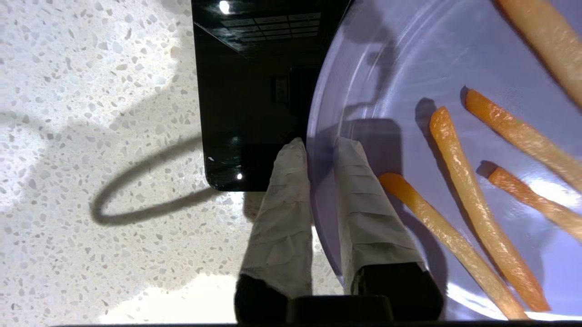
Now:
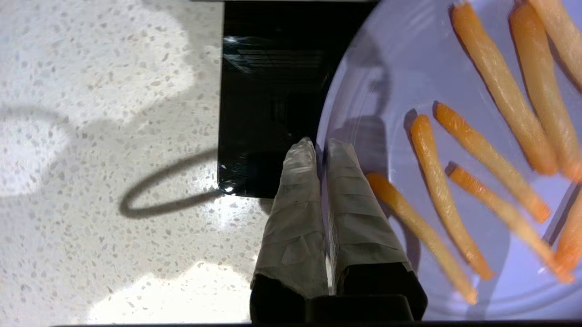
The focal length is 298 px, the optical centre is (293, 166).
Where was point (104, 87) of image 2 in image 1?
[63, 77]
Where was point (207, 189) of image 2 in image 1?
[196, 186]
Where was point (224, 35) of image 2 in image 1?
[198, 2]
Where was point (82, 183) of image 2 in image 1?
[57, 190]
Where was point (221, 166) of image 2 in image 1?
[208, 158]
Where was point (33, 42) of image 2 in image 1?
out of view
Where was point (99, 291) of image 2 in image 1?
[94, 305]
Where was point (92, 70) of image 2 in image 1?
[46, 57]
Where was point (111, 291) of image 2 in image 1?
[106, 305]
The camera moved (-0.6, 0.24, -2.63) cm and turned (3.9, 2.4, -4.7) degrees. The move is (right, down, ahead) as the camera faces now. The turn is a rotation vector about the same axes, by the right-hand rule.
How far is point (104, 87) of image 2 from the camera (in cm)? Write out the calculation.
In image 1: (63, 77)
Lens distortion: small
With the camera's turn undone = (63, 77) rotated by (-3.9, -2.4, 4.7) degrees = (55, 77)
Shift in x = 55 - 104 = -49 px
Pixels from centre = 55 - 293 = -238 px
Depth = (focal length * move right - pixels from centre * move ahead) / shift = (298 * (-0.6) - (-238) * (-2.63)) / (-49) = (-178.8 - 625.94) / (-49) = -804.74 / (-49) = 16.4 cm
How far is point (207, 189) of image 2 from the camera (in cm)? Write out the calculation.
In image 1: (196, 186)
Lens distortion: small
With the camera's turn undone = (196, 186) rotated by (-3.9, -2.4, 4.7) degrees = (179, 198)
Shift in x = 179 - 207 = -28 px
Pixels from centre = 179 - 293 = -114 px
Depth = (focal length * move right - pixels from centre * move ahead) / shift = (298 * (-0.6) - (-114) * (-2.63)) / (-28) = (-178.8 - 299.82) / (-28) = -478.62 / (-28) = 17.1 cm
